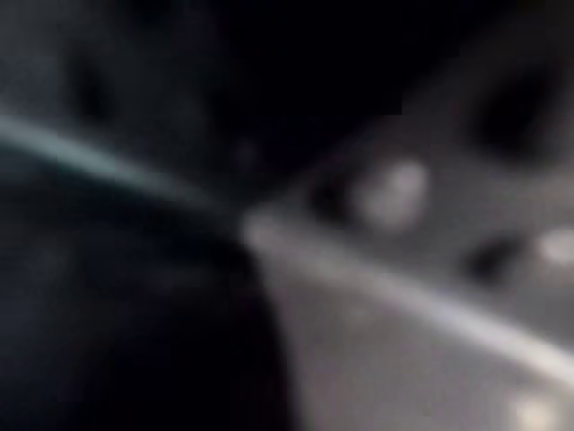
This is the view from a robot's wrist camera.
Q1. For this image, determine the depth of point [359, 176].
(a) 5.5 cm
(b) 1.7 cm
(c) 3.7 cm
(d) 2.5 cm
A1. a

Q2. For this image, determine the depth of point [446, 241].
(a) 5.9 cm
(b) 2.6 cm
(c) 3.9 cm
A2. a

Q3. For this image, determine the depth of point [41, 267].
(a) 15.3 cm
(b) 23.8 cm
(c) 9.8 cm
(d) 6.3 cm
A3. c

